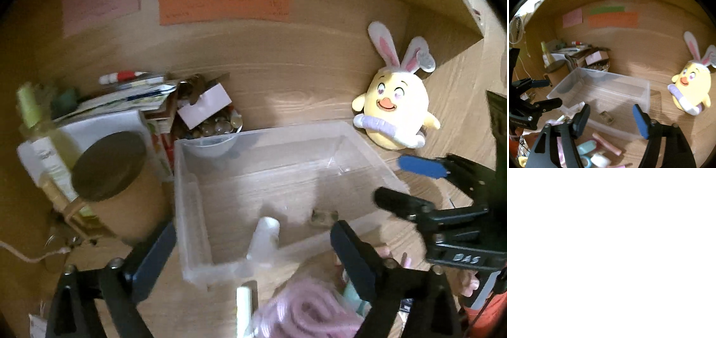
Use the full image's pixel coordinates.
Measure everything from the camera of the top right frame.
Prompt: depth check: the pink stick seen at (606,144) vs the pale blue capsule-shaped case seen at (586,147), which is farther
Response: the pink stick

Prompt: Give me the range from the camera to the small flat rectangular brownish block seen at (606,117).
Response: 19.9 cm

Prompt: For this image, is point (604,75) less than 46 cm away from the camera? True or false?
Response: true

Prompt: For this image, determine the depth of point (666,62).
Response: 25.2 cm

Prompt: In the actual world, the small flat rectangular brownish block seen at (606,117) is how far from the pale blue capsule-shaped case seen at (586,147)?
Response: 9.5 cm

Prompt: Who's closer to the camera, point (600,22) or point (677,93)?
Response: point (677,93)

